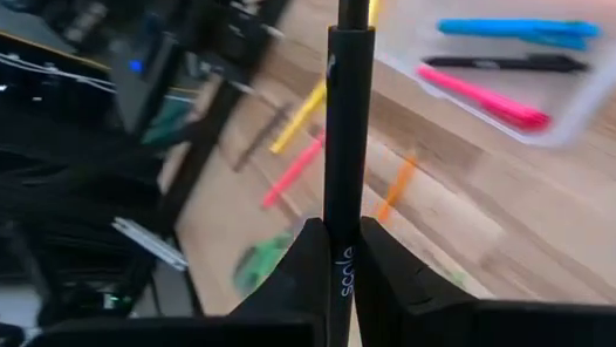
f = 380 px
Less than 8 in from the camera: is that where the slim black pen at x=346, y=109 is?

yes

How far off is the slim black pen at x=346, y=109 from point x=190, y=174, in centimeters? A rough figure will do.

67 cm

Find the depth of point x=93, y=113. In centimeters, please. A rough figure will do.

287 cm

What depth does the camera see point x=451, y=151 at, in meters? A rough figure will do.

0.33 m

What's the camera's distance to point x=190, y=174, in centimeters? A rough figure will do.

71 cm

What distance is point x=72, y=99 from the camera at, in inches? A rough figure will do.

109 in

